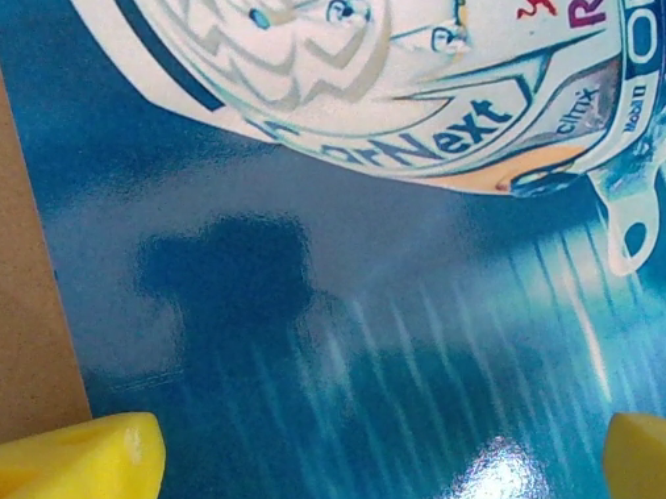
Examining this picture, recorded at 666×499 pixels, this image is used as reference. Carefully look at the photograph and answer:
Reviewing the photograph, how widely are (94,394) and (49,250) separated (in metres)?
0.03

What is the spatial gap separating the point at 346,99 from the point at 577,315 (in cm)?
7.2

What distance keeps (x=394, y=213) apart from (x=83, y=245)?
6.0 cm

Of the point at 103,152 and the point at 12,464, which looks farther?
the point at 103,152

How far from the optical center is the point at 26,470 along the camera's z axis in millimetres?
73

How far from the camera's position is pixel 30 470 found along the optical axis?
7.3 centimetres

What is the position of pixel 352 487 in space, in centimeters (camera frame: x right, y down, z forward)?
(0.4, 4.9, 10.5)

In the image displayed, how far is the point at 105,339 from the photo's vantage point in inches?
3.84

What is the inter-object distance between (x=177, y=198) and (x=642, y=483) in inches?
3.70

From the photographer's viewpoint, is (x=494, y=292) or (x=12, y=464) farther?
(x=494, y=292)

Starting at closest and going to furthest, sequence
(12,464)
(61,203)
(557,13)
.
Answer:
1. (12,464)
2. (61,203)
3. (557,13)

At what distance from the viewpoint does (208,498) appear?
10.0cm

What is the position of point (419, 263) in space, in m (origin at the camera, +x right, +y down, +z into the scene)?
(0.019, 0.003, 0.109)

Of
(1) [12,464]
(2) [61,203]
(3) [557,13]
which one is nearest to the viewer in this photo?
(1) [12,464]

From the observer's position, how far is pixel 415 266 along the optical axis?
109 mm

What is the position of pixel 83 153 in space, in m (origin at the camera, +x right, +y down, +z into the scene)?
(-0.045, -0.018, 0.097)

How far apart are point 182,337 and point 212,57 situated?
2.14 inches

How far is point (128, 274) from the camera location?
0.323 ft

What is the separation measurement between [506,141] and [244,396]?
7.8 centimetres

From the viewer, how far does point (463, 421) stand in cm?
11.0

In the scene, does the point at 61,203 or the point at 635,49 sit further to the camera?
the point at 635,49

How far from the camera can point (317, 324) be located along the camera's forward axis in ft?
0.34

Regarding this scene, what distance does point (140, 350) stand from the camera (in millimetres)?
98
